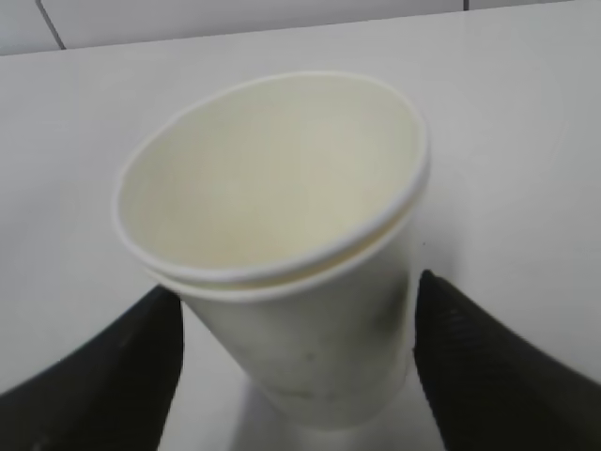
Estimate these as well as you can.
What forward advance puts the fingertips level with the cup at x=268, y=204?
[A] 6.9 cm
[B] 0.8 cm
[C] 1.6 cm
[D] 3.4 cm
[D] 3.4 cm
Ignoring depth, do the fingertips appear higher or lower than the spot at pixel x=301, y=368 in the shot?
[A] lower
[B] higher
[B] higher
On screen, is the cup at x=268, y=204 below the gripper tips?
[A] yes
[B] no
[B] no
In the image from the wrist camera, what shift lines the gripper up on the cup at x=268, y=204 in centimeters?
0.9 cm to the left and 1.4 cm up
